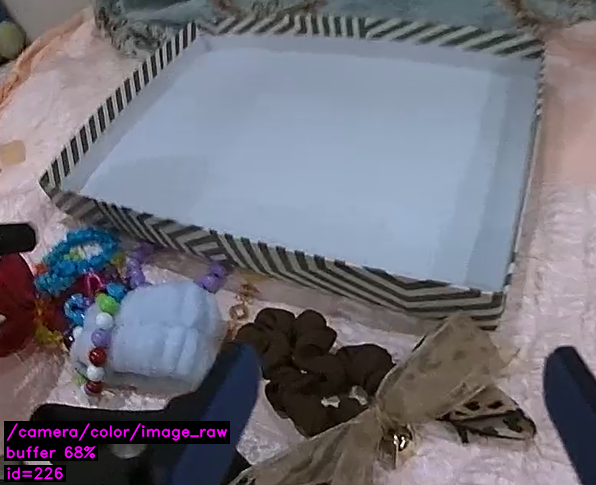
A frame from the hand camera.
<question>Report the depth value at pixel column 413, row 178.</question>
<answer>283 mm</answer>
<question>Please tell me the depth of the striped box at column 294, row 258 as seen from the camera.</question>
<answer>228 mm</answer>
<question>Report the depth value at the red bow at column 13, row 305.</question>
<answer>277 mm</answer>
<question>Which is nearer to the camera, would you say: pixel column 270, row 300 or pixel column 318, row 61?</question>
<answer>Pixel column 270, row 300</answer>
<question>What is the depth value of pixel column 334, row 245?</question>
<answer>268 mm</answer>
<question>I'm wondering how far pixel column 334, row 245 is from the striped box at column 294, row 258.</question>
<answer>46 mm</answer>
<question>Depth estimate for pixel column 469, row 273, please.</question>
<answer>233 mm</answer>
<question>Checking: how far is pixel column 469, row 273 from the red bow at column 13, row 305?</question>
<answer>288 mm</answer>
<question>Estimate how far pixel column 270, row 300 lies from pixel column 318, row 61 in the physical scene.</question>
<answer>228 mm</answer>
